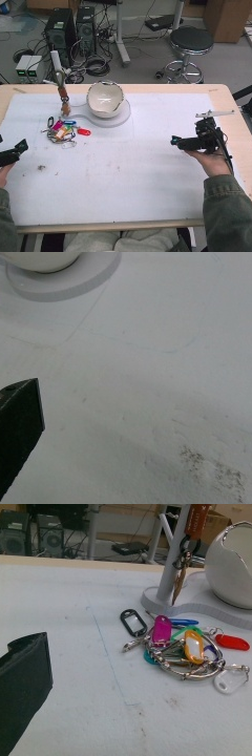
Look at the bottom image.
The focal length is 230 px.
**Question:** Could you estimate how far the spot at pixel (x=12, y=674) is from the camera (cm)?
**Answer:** 6.7 cm

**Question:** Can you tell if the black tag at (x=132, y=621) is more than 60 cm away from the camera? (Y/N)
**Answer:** N

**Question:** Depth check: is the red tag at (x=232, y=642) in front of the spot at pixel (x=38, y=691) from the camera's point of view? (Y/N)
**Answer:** N

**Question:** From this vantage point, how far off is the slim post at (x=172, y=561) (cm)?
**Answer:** 28.4 cm

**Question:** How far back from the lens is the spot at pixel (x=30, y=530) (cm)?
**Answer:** 145.1 cm

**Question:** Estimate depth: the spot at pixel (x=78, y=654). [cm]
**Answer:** 22.8 cm

